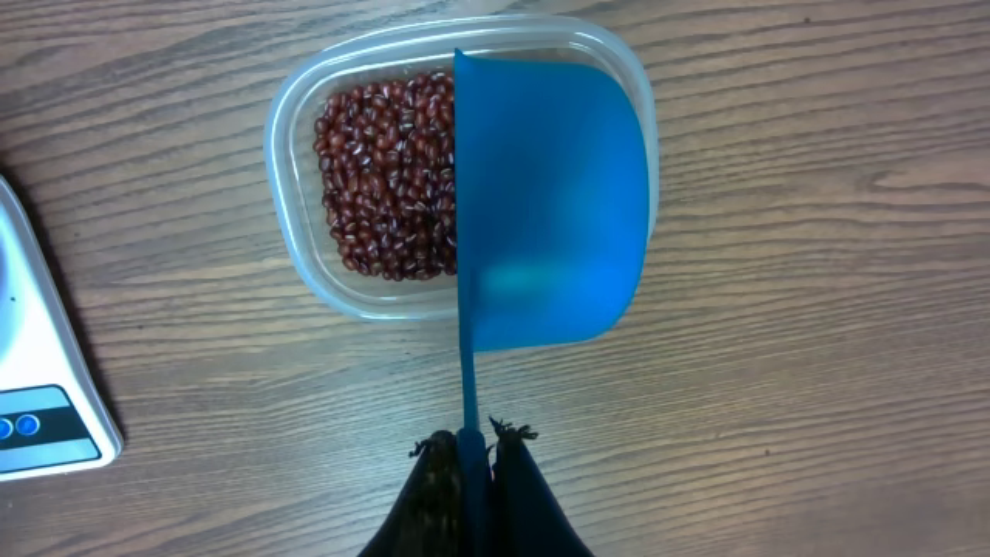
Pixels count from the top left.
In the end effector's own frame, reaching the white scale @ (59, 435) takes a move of 247 millimeters to the left, 129 millimeters down and 146 millimeters forward.
